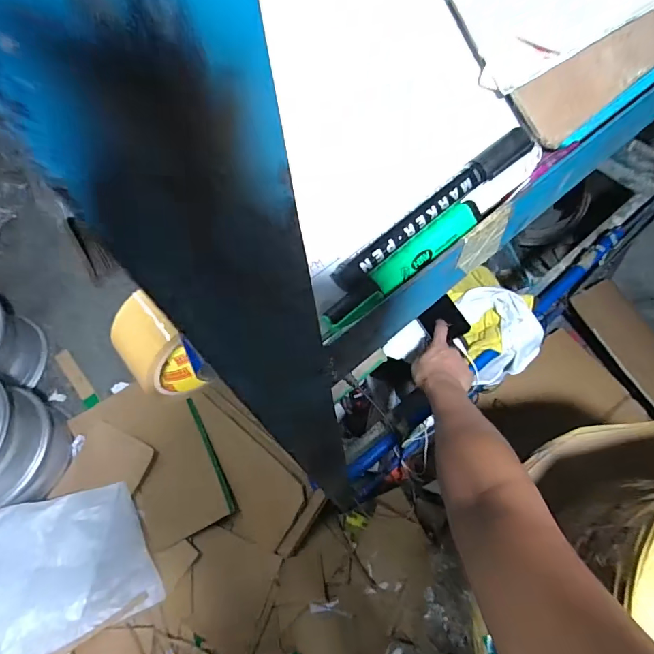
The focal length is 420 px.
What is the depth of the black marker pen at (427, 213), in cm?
23.8
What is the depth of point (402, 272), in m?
0.228
